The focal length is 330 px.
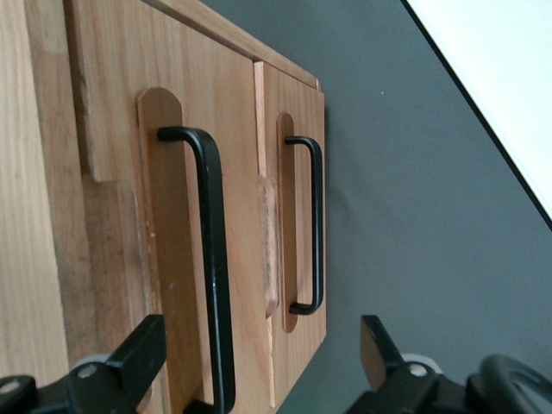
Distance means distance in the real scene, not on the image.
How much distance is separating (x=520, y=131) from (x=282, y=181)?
0.806 feet

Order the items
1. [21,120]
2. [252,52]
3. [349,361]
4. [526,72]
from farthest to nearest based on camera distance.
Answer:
[349,361] > [526,72] > [252,52] > [21,120]

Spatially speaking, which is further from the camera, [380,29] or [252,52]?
[380,29]

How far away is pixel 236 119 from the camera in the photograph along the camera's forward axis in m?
0.25

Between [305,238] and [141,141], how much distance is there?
215 mm

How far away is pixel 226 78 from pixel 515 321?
38.5 centimetres

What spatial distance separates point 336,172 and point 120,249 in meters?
0.31

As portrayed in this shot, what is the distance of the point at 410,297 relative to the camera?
405mm

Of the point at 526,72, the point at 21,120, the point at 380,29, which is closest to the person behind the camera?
the point at 21,120

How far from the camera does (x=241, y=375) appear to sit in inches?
10.09

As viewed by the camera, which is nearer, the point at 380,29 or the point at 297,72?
the point at 297,72

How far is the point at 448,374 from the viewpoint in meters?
0.40

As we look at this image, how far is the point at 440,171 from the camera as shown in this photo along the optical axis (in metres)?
0.37

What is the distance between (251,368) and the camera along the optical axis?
0.27 m

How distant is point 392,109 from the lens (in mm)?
384

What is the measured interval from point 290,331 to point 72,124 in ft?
0.87

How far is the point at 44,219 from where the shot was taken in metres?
0.13

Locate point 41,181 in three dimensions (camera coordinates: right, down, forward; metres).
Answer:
(-0.094, -0.010, 0.130)

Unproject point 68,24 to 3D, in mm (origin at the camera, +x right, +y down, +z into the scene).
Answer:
(-88, -76, 137)

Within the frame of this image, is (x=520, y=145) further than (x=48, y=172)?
Yes

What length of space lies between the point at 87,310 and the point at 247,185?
148 millimetres

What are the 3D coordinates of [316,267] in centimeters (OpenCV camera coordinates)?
(3.3, 5.6, 30.8)

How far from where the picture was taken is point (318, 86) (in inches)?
16.07
